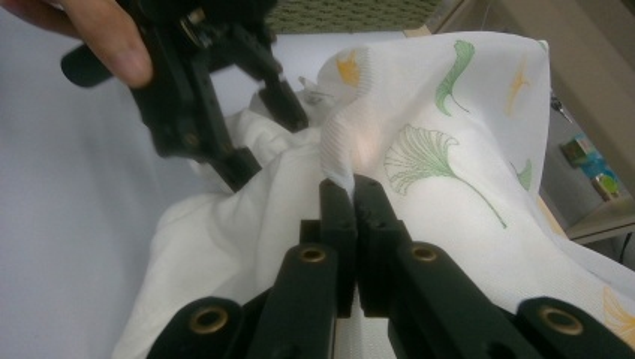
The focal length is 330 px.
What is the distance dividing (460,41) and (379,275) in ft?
0.476

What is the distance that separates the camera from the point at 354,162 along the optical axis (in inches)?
5.35

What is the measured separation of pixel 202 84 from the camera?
0.151 meters

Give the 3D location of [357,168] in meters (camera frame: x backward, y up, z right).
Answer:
(-0.138, 0.005, 0.017)

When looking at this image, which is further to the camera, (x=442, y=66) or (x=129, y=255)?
(x=129, y=255)

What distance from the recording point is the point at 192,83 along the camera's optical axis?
5.84 inches

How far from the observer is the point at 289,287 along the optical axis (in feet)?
0.201

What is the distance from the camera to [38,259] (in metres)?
0.196

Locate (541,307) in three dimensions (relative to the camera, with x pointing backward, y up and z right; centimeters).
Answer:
(-5.7, -2.3, 4.0)

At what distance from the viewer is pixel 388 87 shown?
15.5 cm

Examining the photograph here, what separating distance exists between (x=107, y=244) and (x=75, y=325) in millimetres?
49

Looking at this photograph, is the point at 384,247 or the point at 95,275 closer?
the point at 384,247

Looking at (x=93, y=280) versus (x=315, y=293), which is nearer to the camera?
(x=315, y=293)

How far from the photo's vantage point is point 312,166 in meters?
0.153

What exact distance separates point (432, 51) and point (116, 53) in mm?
145

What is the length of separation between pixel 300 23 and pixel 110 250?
29.1cm

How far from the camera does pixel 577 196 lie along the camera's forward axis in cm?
177.1
